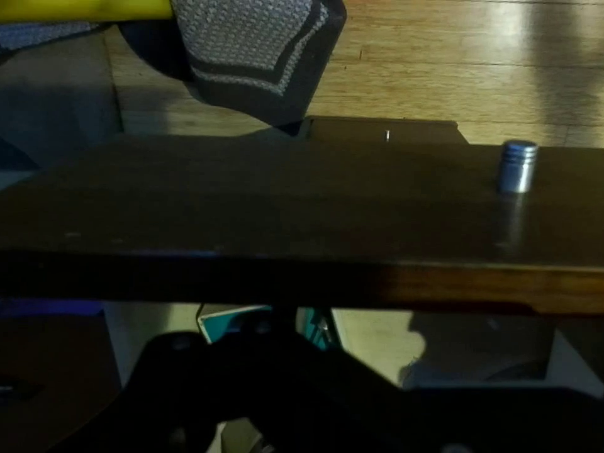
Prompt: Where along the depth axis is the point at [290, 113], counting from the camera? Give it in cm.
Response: 122.2 centimeters

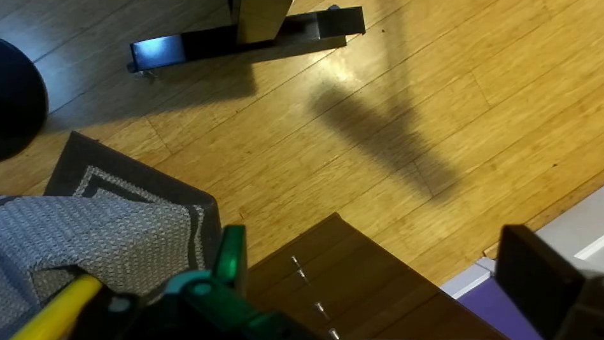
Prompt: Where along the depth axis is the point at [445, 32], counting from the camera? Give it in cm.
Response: 147.4 centimeters

